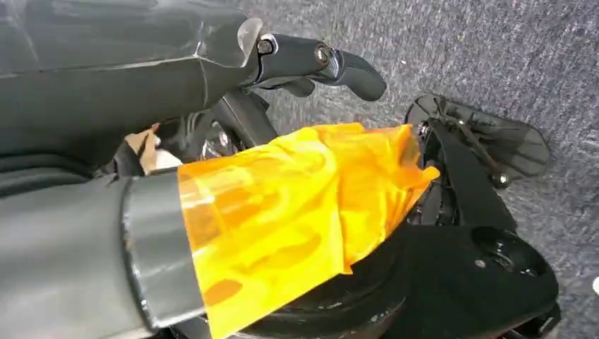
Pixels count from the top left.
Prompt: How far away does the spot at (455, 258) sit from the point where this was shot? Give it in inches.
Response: 7.3

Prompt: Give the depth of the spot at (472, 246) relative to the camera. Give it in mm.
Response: 200

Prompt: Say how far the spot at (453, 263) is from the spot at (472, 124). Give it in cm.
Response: 42.6

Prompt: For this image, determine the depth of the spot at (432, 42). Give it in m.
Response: 0.567

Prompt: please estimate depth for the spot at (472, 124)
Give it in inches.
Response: 20.7

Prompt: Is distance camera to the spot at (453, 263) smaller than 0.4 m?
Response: yes

